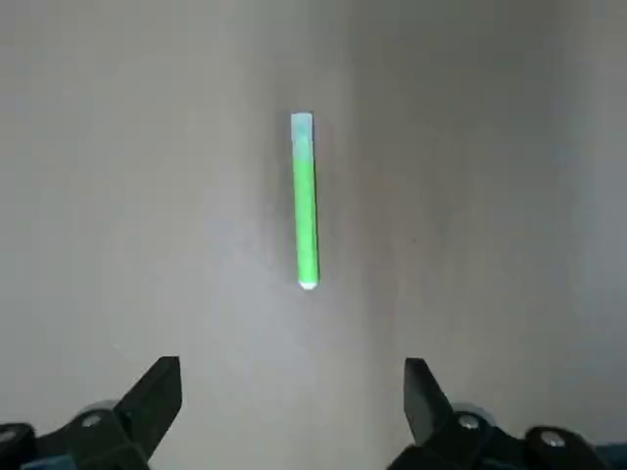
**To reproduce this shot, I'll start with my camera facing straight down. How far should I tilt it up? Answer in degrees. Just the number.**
12

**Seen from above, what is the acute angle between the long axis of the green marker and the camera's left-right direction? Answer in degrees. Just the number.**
88

